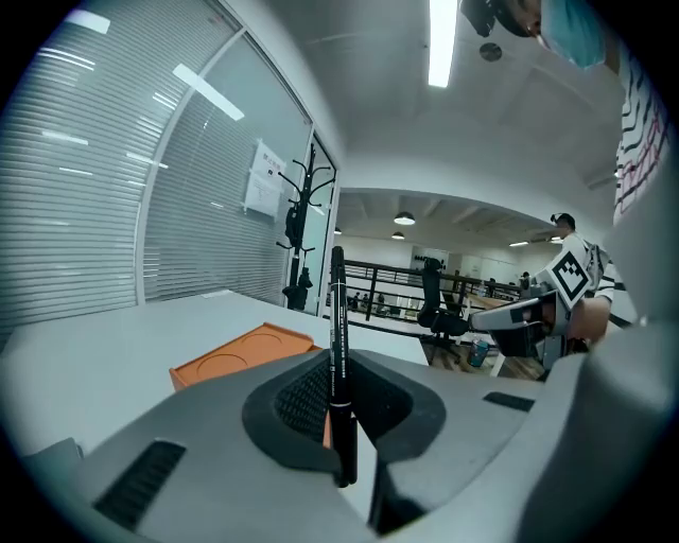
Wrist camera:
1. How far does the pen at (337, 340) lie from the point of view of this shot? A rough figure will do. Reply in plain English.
Looks like 0.1 m.
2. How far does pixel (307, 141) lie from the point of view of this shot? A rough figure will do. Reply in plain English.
Looks like 1.3 m.
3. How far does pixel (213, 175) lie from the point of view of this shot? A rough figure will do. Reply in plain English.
Looks like 0.6 m.
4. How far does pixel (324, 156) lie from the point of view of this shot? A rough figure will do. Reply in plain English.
Looks like 1.8 m.
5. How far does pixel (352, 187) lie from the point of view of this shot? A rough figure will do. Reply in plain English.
Looks like 2.3 m.
